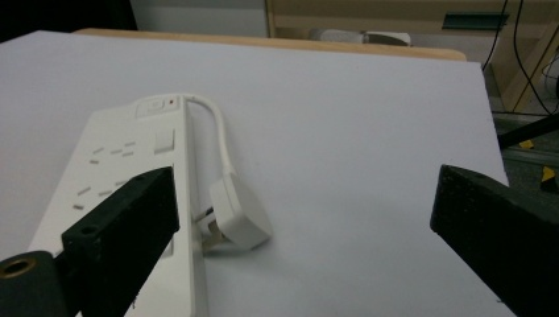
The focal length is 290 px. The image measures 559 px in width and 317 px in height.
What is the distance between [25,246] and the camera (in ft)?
0.598

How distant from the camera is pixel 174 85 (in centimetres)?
34.5

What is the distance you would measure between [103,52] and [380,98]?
0.443 metres

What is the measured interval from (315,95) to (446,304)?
21.5 cm

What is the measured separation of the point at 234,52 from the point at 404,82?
0.780 ft

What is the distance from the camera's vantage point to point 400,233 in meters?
0.168

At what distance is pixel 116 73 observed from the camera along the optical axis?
0.392 m

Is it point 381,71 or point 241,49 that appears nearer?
point 381,71

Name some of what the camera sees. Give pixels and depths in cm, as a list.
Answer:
- white plug [239, 219]: 14.6 cm
- strip [112, 178]: 18.8 cm

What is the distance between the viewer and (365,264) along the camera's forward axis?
155 millimetres

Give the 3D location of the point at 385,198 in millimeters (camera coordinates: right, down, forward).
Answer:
(69, 26, 187)

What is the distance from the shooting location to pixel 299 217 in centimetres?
18.3

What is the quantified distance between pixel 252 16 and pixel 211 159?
1335 mm

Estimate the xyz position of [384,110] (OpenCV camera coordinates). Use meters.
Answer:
(0.098, -0.044, 0.266)

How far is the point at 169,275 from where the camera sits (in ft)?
0.436

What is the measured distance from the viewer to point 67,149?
10.27 inches

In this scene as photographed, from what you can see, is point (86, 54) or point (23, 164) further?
point (86, 54)

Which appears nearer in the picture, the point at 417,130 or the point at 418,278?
the point at 418,278
